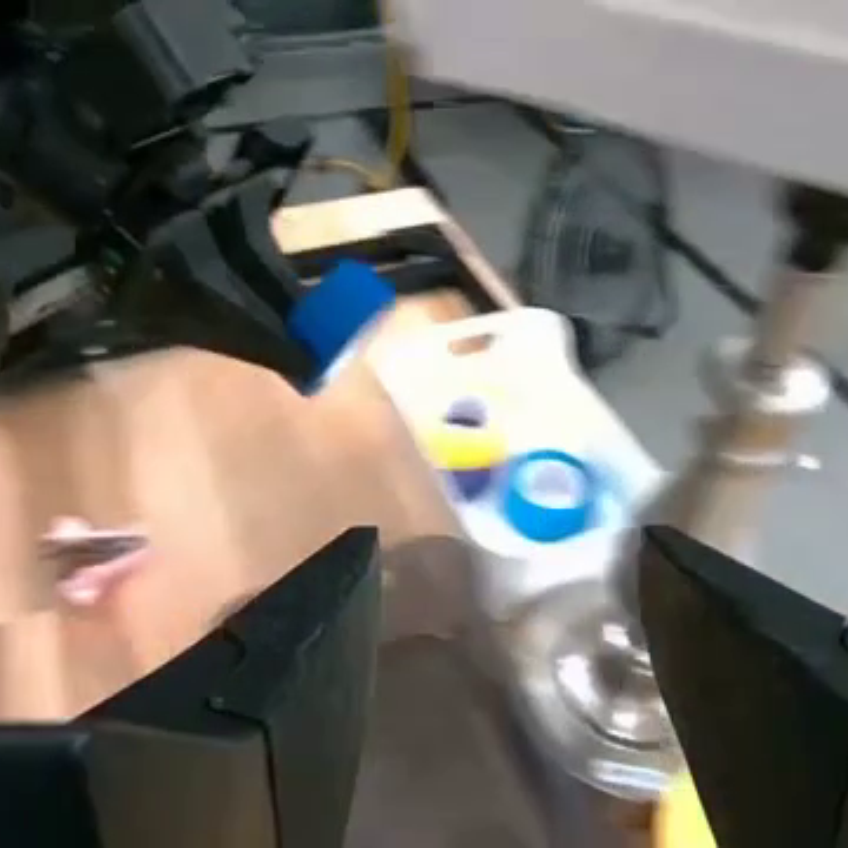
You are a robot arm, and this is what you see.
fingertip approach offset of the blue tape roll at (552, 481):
34.1 centimetres
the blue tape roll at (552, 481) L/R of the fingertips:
right
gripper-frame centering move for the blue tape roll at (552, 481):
right: 5.3 centimetres and down: 14.7 centimetres
